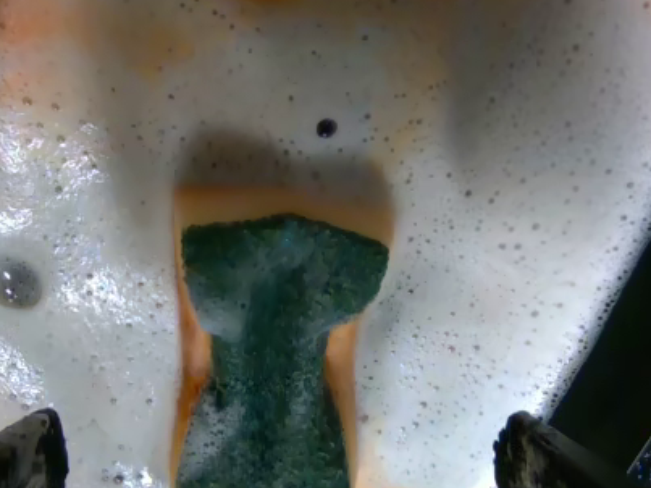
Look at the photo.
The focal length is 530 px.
the green sponge @ (270, 366) z distance from camera: 13.1 centimeters
further back: the surface at (110, 112) or the surface at (519, 243): The surface at (519, 243)
the surface at (462, 433) vs the surface at (272, 456) nearer: The surface at (272, 456)
the surface at (298, 398) depth: 13.4 centimeters
straight-line distance the surface at (553, 160) to the green sponge @ (270, 366): 9.1 centimeters
depth at the surface at (233, 149): 13.3 centimeters
the surface at (553, 160) distance from lens: 14.3 centimeters
